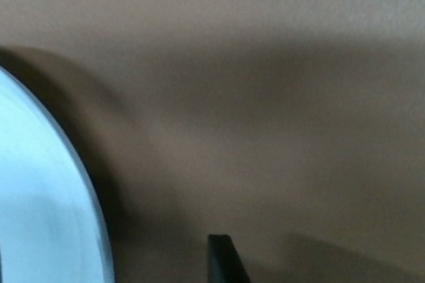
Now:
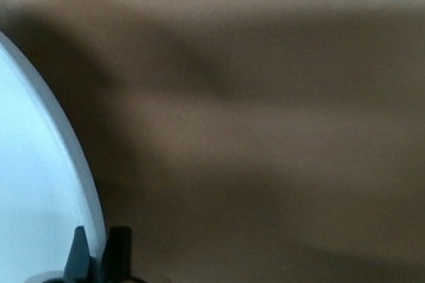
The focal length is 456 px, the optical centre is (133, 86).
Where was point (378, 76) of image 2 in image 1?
[342, 141]
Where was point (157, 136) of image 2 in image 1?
[134, 176]
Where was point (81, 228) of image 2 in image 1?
on the gripper
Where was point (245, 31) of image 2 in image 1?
[227, 87]
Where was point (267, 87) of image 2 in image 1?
[242, 140]
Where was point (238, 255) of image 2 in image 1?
out of view
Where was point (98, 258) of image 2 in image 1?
on the gripper
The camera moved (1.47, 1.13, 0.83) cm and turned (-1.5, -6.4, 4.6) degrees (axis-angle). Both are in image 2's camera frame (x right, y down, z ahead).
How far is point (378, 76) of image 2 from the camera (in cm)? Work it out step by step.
Match in image 1: (342, 141)
Lens distortion: small
Without the rotation = (342, 141) rotated by (1.5, 6.4, -4.6) degrees = (410, 112)
Shift in y = 112 − 76 = 36 px
Pixels from centre = 112 − 86 = 26 px
Depth = (focal length × move down − pixels from centre × move ahead) / shift = (456 × 1.13 − 26 × 0.83) / 36 = (515.28 − 21.58) / 36 = 493.7 / 36 = 13.7 cm
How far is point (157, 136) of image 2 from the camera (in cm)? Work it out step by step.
Match in image 1: (134, 176)
Lens distortion: small
Without the rotation = (134, 176) rotated by (1.5, 6.4, -4.6) degrees = (192, 162)
Shift in x = 192 − 157 = 35 px
Pixels from centre = 192 − 133 = 59 px
Depth = (focal length × move right − pixels from centre × move ahead) / shift = (456 × 1.47 − 59 × 0.83) / 35 = (670.32 − 48.97) / 35 = 621.35 / 35 = 17.8 cm
